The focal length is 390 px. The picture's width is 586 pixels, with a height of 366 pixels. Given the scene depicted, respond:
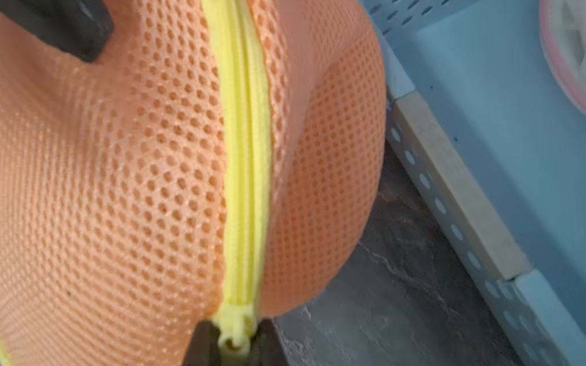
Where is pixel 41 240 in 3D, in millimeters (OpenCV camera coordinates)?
(-62, 13, 89)

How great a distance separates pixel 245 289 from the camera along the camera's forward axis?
8.1cm

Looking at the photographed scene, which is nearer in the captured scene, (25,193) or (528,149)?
(25,193)

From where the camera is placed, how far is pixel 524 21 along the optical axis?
0.934ft

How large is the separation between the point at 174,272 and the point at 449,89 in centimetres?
24.3

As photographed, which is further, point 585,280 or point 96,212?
point 585,280

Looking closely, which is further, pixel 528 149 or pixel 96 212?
pixel 528 149

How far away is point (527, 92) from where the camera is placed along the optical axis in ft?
0.90

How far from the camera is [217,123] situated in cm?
7.9

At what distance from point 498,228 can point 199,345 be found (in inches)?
5.31

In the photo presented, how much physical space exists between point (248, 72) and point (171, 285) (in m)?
0.04

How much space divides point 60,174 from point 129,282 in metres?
0.03

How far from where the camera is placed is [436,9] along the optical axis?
0.27 meters

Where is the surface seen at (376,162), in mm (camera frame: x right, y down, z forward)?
(26, -7, 133)

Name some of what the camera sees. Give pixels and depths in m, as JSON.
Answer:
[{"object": "laundry bag", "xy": [121, 179], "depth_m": 0.080}]

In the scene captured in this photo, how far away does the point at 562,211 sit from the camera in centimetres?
25.9

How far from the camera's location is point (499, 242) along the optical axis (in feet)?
0.57

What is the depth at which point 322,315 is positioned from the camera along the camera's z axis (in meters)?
0.25
